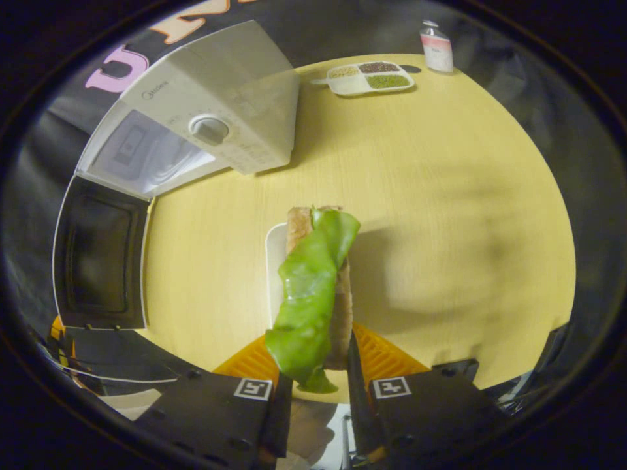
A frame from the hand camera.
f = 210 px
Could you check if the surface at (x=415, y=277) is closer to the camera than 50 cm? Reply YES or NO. YES
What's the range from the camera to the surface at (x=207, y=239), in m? 0.320 m from the camera.
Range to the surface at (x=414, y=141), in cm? The depth is 23.6 cm.
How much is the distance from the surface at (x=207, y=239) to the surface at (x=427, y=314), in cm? About 34.4 cm apart.
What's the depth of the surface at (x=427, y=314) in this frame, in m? 0.186 m, roughly.
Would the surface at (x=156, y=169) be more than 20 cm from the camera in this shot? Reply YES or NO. YES
